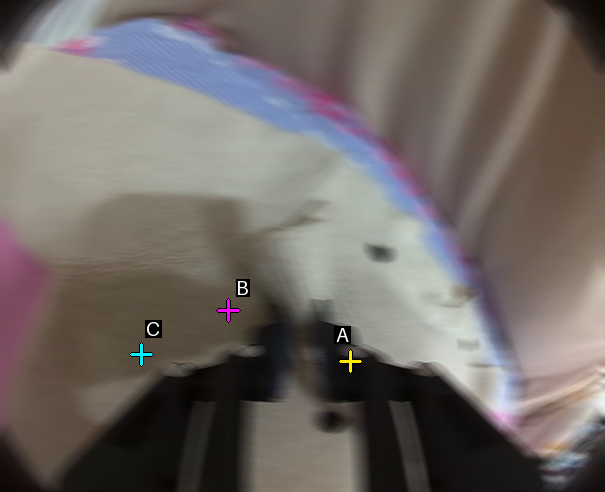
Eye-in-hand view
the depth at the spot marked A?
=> 2.8 inches from the camera.
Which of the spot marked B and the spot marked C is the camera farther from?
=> The spot marked B is the more distant one.
